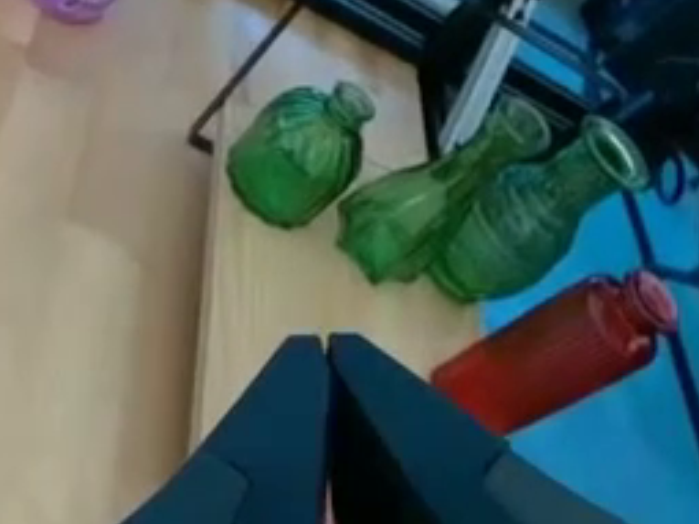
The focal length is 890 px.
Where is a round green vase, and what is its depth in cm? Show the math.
Pixel: (511, 242)
Endpoints: (447, 291), (623, 134)
Apparent size = √((623 − 447)² + (291 − 134)²) = 236 px
Physical size ≈ 13.5 cm
Depth = focal length × physical size ÷ apparent size = 890 × 13.5 ÷ 236 = 50.9 cm
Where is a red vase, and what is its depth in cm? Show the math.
Pixel: (585, 341)
Endpoints: (535, 309), (583, 395)
Apparent size = √((583 − 535)² + (395 − 309)²) = 98 px
Physical size ≈ 4.8 cm
Depth = focal length × physical size ÷ apparent size = 890 × 4.8 ÷ 98 = 43.6 cm
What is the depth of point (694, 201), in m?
3.161
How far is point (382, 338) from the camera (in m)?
0.505
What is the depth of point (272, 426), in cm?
7.8
